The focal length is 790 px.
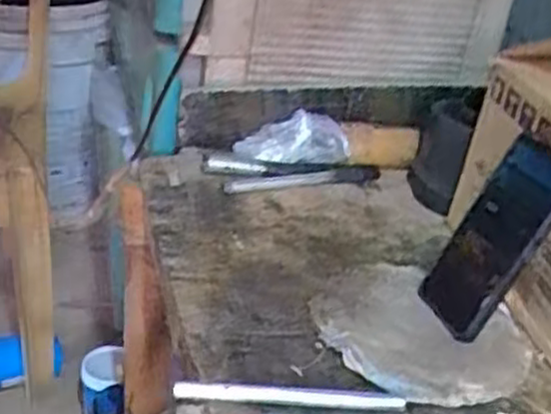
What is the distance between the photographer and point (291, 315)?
63.5 cm

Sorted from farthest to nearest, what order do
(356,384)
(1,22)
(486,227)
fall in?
1. (1,22)
2. (486,227)
3. (356,384)

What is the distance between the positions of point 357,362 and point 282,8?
42.8 cm

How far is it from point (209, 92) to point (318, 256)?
0.787 ft

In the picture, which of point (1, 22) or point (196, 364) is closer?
point (196, 364)

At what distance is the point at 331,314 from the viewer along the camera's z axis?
636 mm

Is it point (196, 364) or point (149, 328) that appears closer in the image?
point (196, 364)

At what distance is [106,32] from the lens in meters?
1.525

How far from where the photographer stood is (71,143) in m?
1.520

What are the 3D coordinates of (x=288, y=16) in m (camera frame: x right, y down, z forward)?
(0.015, -0.207, 0.859)

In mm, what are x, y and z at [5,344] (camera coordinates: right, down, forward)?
(-432, 220, 1242)

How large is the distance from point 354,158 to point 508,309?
0.827 ft

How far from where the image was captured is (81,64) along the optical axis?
1523mm

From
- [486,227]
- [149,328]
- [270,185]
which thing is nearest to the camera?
[486,227]

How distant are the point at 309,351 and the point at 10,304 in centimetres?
104.8

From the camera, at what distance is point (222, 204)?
2.569ft

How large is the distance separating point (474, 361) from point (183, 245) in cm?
27.5

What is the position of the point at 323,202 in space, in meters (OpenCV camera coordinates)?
(0.049, -0.005, 0.804)

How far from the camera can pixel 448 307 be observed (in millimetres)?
625

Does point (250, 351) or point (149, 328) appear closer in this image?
point (250, 351)

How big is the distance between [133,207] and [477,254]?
0.363m

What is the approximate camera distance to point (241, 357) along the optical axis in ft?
1.958

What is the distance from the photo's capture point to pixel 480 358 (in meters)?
0.613
